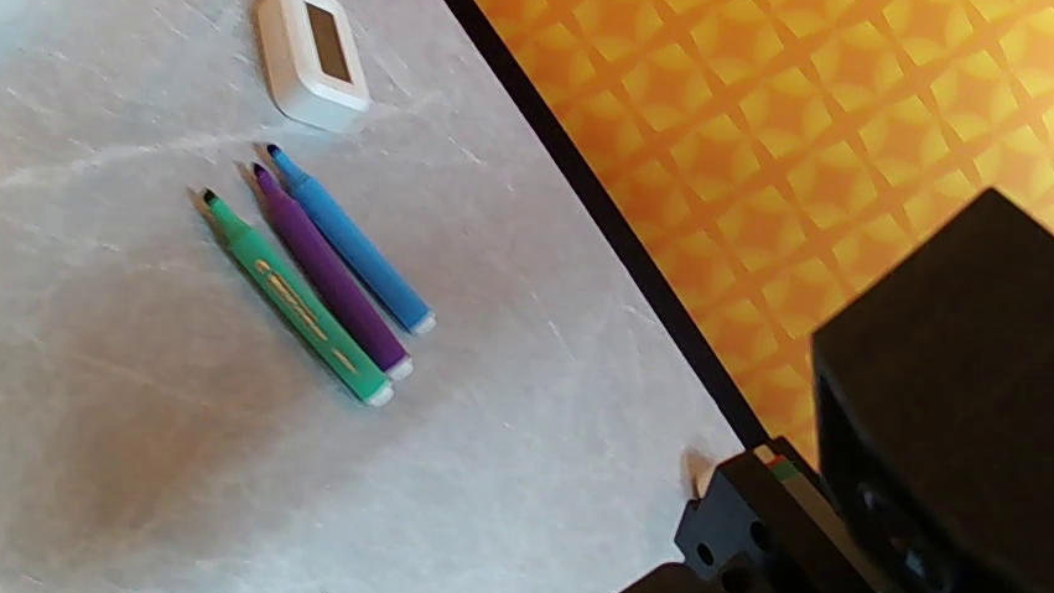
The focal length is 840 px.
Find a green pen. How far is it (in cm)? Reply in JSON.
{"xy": [279, 281], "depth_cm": 34.7}
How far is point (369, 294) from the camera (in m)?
0.41
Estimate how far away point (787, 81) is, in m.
0.68
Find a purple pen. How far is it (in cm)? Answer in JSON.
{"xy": [351, 307], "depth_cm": 37.1}
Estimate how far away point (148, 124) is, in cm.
34.0
